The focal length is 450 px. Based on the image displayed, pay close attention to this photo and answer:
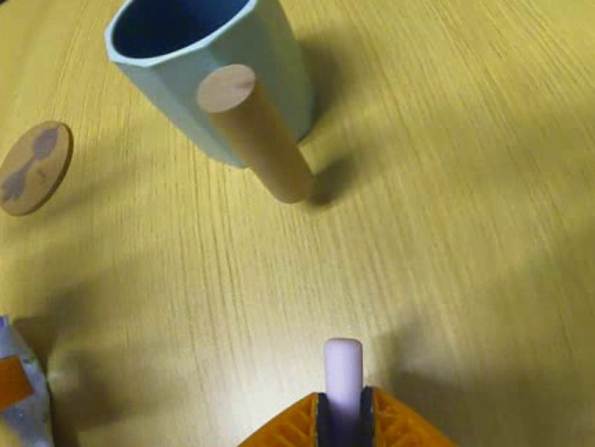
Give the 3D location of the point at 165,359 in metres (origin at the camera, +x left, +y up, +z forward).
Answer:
(0.071, -0.081, 0.215)

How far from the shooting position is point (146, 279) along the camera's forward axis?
23.5 cm

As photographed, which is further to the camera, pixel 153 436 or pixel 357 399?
pixel 153 436

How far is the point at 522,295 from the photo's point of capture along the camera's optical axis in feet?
0.58

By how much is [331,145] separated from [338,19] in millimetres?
113

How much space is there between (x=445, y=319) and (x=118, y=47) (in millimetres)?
200

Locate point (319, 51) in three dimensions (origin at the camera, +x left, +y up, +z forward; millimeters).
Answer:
(-12, 124, 260)

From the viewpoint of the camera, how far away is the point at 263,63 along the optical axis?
0.575 ft

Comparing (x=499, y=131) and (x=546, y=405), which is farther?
(x=499, y=131)

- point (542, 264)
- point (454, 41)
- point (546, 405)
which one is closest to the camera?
point (546, 405)

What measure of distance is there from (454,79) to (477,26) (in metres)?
0.06

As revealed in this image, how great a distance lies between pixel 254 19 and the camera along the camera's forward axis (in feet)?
0.51

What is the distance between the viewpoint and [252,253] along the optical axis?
0.22m

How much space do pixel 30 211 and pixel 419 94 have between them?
278mm

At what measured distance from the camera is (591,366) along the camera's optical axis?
155 millimetres

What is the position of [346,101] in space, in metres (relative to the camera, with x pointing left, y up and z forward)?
(-0.027, 0.079, 0.240)

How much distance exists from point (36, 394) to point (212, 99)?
22.7 cm

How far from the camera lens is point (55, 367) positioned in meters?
0.23

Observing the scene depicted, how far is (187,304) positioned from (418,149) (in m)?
0.15

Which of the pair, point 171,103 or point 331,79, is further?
point 331,79

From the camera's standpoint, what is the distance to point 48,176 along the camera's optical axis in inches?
11.13

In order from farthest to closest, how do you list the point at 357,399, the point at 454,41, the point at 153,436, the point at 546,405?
1. the point at 454,41
2. the point at 153,436
3. the point at 546,405
4. the point at 357,399

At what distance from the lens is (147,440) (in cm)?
20.2
